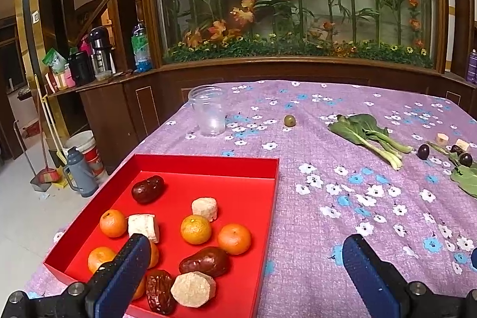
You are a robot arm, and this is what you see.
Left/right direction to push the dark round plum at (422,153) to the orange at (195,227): left.
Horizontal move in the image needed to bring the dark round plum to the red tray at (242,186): left.
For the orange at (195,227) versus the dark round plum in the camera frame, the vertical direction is down.
